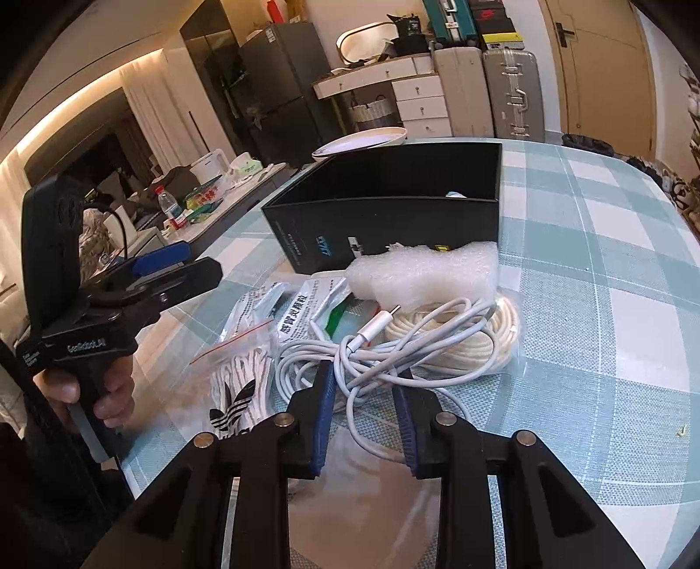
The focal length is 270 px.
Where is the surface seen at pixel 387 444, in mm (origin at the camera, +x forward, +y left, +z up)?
(124, -13, -72)

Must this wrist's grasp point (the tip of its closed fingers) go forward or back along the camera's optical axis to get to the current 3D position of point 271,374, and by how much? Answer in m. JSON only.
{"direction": "forward", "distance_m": 0.029}

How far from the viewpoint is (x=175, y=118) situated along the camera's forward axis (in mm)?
2145

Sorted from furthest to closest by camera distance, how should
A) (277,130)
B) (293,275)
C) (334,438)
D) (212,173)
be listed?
1. (277,130)
2. (212,173)
3. (293,275)
4. (334,438)

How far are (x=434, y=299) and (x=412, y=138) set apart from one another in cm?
199.2

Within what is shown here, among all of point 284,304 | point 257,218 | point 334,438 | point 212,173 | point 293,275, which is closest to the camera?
point 334,438

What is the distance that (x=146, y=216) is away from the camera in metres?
1.296

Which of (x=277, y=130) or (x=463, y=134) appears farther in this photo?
(x=277, y=130)

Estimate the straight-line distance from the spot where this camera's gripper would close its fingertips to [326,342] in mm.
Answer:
27

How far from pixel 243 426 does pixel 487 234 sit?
0.175 metres

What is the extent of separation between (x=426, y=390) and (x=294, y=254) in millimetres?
171

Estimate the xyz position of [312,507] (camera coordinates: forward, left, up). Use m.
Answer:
(0.109, 0.027, -0.106)

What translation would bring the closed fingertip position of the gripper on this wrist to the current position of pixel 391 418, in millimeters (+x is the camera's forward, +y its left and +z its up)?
(5, -14, -25)

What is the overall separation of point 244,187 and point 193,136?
2729mm

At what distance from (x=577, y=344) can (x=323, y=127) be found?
2.383 m

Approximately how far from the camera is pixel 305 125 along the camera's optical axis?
1892 mm

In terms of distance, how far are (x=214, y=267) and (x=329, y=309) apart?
0.083 meters

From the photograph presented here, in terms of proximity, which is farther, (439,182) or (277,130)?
(277,130)

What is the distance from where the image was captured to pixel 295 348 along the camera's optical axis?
143mm

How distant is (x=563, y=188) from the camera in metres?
0.237

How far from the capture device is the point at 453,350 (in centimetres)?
12.4

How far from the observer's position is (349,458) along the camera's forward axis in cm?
12.4

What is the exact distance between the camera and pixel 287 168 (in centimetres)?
105.7

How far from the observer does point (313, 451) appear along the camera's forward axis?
0.225ft

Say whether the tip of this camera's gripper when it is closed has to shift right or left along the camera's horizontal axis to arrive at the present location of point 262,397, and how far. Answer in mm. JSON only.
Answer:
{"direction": "left", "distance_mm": 61}

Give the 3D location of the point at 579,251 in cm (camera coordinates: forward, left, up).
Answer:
(16.9, -18.3, 4.4)

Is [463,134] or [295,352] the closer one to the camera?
[295,352]
